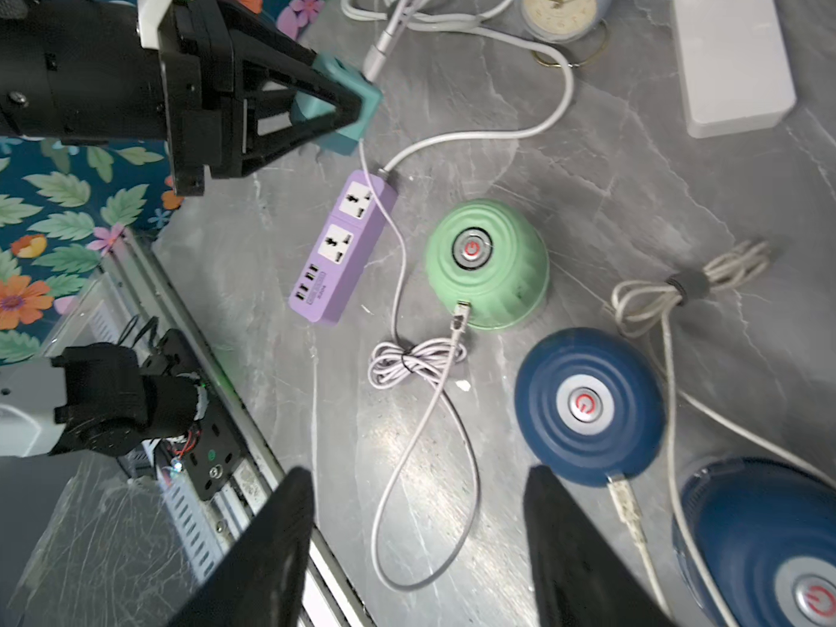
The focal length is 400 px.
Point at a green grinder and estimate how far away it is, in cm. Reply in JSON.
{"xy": [485, 258], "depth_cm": 27.4}
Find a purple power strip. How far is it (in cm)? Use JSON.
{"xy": [329, 276], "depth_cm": 42.6}
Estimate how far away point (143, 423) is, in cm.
39.6
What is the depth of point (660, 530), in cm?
28.5
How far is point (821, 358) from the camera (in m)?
0.28
